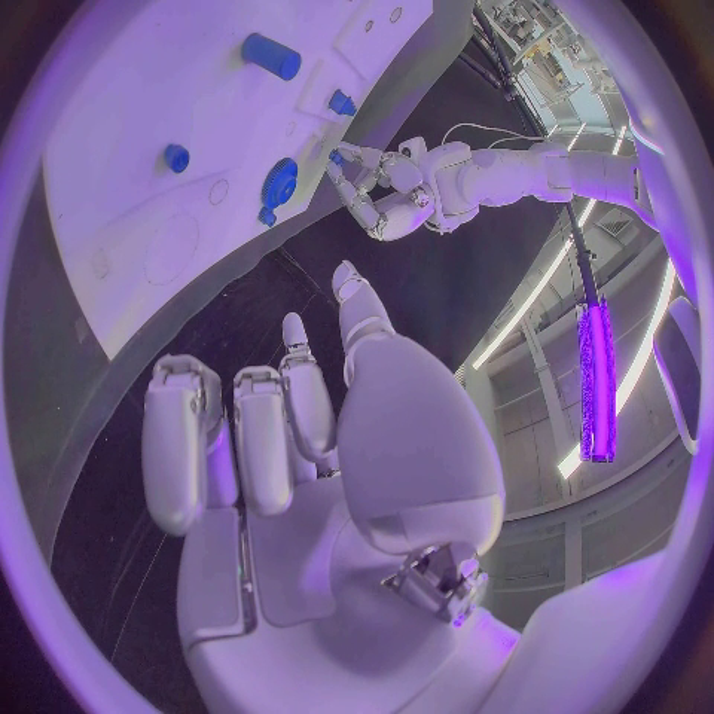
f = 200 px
estimated depth of the spot at pixel [518, 356]: 222.6 cm
Distance (the spot at pixel [405, 299], the spot at pixel [403, 302]): 1.5 cm
point-to-point distance the spot at pixel [518, 356]–the spot at pixel [265, 339]: 307.0 cm
dist the spot at pixel [403, 252] to the spot at pixel [243, 246]: 70.4 cm
the spot at pixel [403, 252]/the spot at pixel [405, 299] closer to camera: the spot at pixel [403, 252]
camera depth of the spot at pixel [500, 374]: 251.6 cm
relative depth the spot at pixel [265, 339] wrt the spot at pixel [243, 246]: 47.2 cm
the spot at pixel [403, 302] depth (from camera): 94.3 cm
